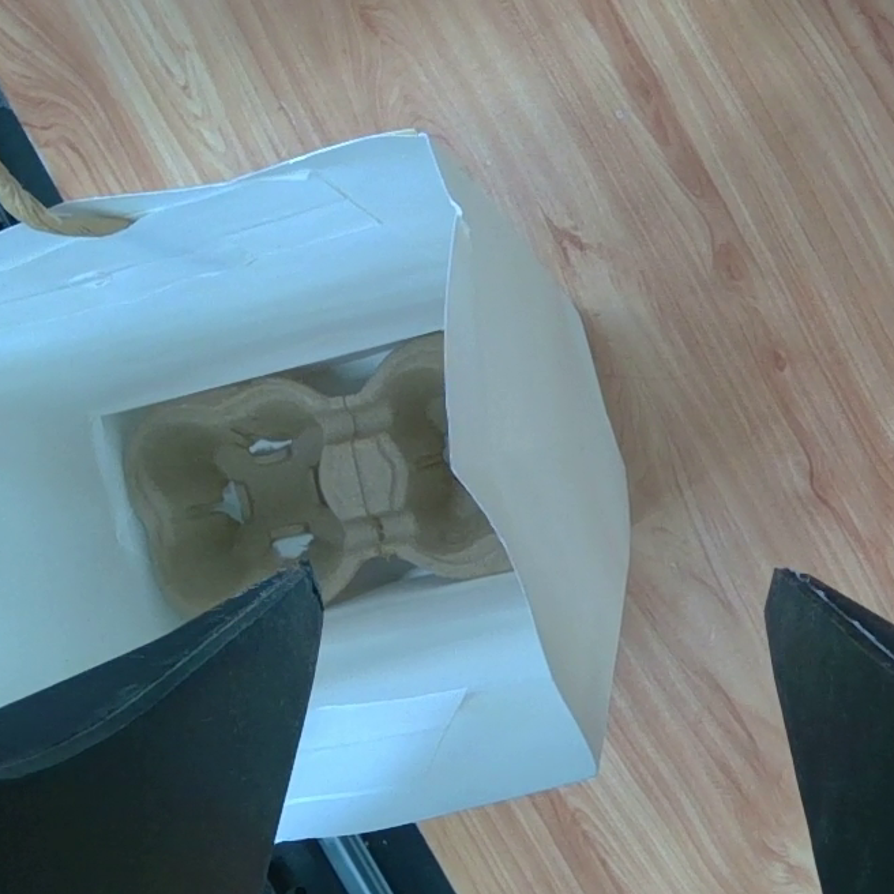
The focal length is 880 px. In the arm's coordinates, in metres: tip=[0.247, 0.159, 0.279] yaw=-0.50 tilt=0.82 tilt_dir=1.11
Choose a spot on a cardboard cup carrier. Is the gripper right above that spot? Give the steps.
Cardboard cup carrier: at (318, 481)
Where the gripper would land: (572, 487)
Gap right in the picture ≈ -0.118 m
Gap up in the picture ≈ 0.004 m
Picture right, in the arm's axes = (cos(yaw), sin(yaw)) = (cos(-0.50), sin(-0.50)) = (0.878, -0.479)
Picture up, in the arm's axes = (-sin(yaw), cos(yaw)) = (0.479, 0.878)
Move = gap right · picture right + gap up · picture up = -0.118 · (0.878, -0.479) + 0.004 · (0.479, 0.878) = (-0.102, 0.060) m
Goal = tip + move = (0.247, 0.159) + (-0.102, 0.060) = (0.145, 0.219) m
Length of the move = √((-0.102)² + 0.060²) = 0.118 m
Lined up (within 0.02 m)? 0.118 ≥ 0.02, so no
